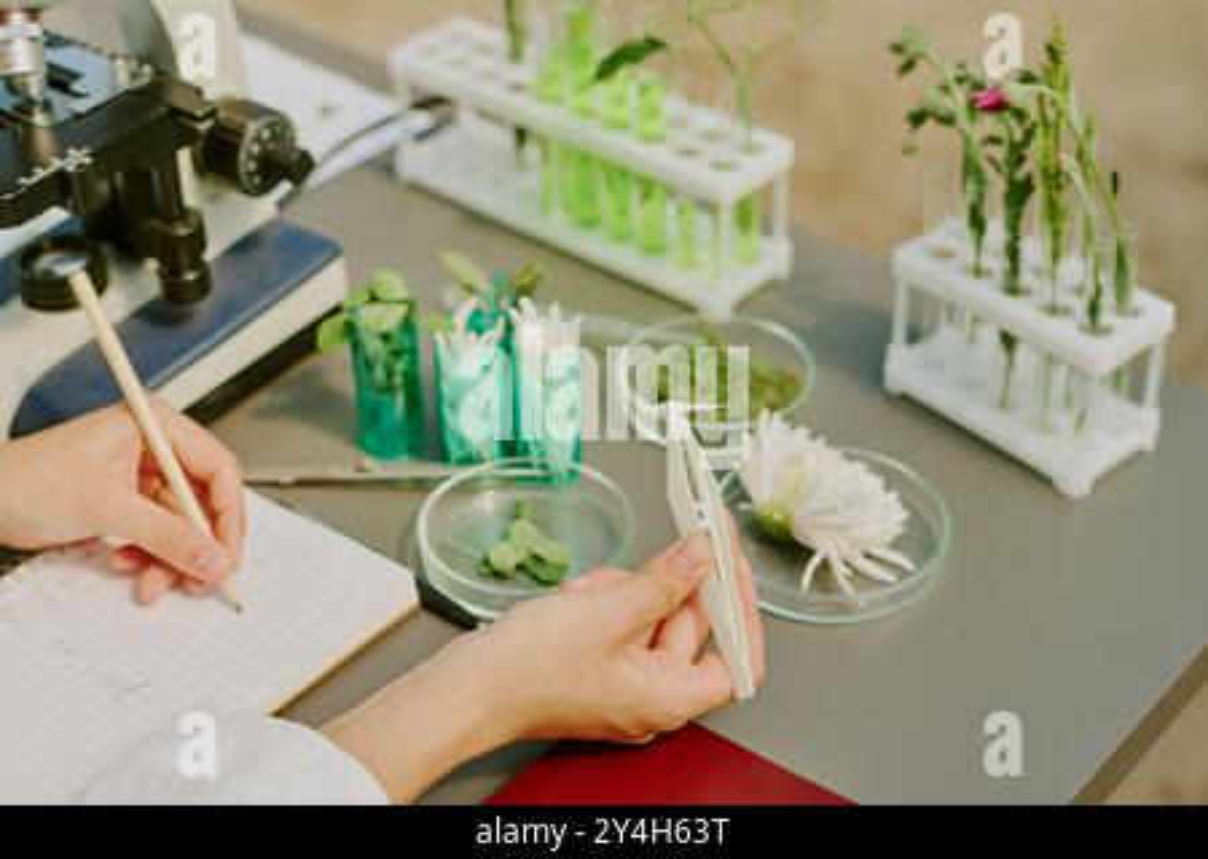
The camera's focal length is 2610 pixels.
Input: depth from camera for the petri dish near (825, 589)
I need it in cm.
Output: It's 122.4 cm away.
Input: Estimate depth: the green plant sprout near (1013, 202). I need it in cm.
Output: The camera is 126.3 cm from the green plant sprout near (1013, 202).
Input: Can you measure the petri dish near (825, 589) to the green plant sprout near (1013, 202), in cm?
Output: approx 21.1 cm
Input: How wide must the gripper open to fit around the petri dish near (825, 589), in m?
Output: I'd estimate 0.095 m.
